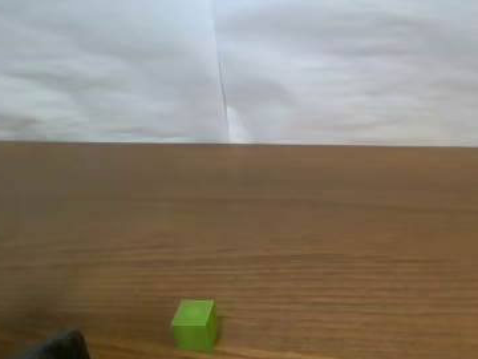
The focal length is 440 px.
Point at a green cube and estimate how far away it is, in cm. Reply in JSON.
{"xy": [193, 323], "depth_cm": 32.1}
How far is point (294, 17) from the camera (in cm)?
56.0
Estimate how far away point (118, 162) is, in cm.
63.6
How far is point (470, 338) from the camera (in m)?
0.325
